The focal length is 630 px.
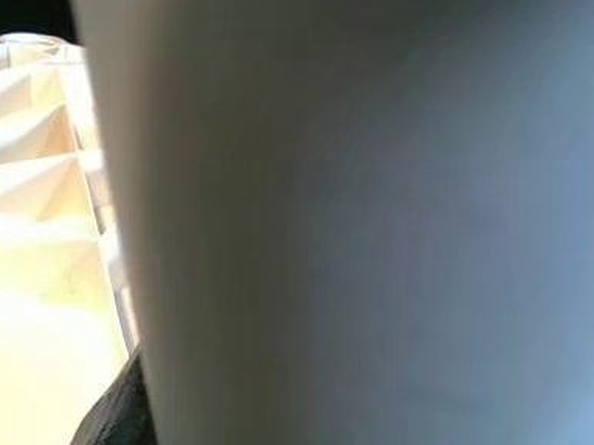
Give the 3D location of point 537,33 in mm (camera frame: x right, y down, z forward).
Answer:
(17, -13, 43)

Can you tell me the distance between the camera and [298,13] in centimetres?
4.5

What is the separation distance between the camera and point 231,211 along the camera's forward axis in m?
0.051

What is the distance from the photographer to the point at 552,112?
0.147 ft

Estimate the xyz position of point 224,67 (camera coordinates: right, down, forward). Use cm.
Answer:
(-0.6, -1.2, 4.8)

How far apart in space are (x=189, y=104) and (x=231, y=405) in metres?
0.027

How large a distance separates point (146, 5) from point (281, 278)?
0.079 feet

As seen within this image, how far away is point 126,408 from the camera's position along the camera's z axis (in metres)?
0.066

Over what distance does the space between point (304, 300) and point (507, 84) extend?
23 mm

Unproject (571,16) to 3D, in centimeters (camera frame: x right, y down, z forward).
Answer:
(1.9, -1.4, 4.3)

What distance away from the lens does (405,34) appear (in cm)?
4.4

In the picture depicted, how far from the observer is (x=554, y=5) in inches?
1.67

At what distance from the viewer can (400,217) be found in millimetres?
48

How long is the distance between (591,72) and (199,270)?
0.034m

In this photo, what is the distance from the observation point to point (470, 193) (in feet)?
0.153

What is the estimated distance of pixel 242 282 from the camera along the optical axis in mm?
53
